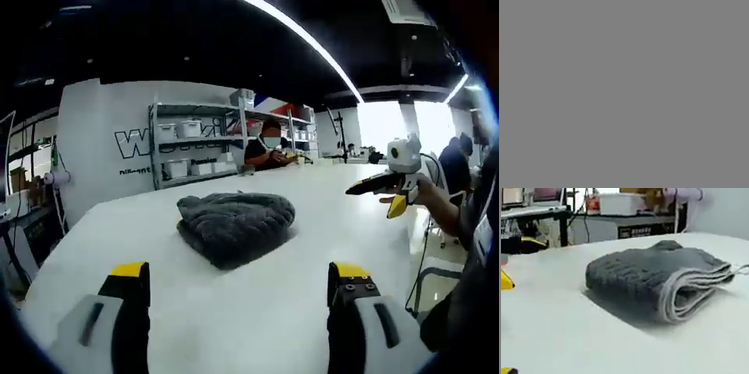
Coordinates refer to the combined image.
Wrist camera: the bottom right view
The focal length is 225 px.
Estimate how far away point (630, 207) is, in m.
2.346
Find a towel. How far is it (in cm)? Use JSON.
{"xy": [657, 279], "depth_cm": 26.2}
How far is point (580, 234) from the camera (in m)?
2.668
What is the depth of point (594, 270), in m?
0.349
